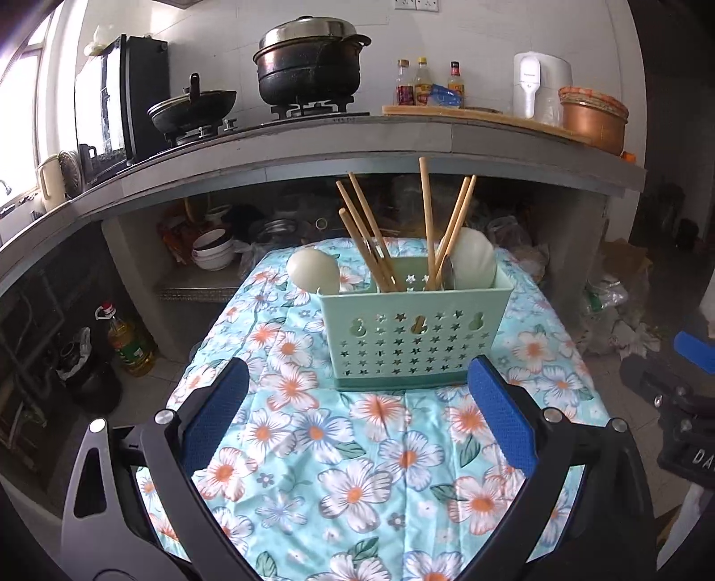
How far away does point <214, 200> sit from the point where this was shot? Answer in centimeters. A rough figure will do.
110 cm
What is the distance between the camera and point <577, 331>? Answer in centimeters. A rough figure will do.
73 cm
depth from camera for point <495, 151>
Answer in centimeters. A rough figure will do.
44 cm
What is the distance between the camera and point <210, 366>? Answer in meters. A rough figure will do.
0.32 m
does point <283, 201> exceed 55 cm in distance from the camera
yep
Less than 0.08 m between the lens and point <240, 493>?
nope
